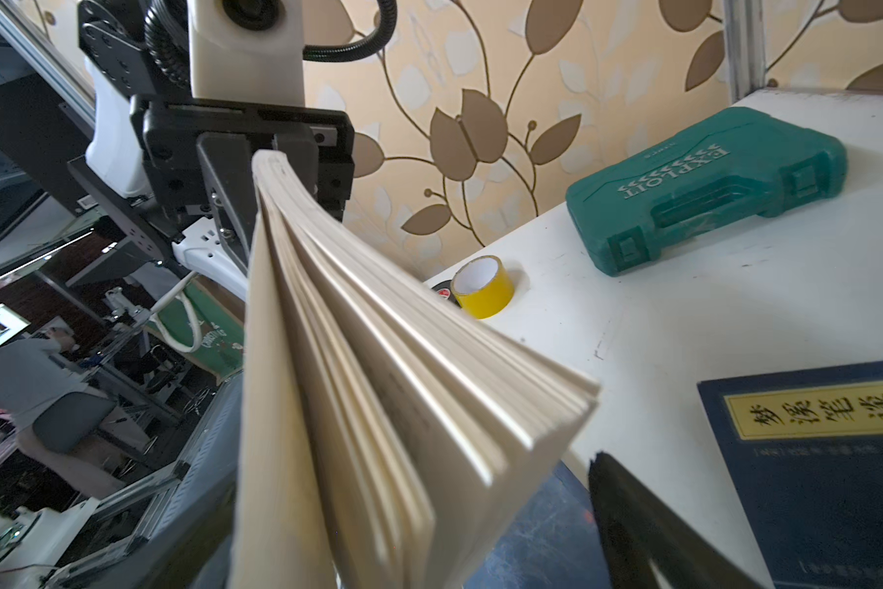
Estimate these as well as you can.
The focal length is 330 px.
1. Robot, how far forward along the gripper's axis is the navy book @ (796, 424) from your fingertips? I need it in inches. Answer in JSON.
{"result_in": 4.2}
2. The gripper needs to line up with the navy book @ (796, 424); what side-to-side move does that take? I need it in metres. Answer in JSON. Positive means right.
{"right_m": 0.262}
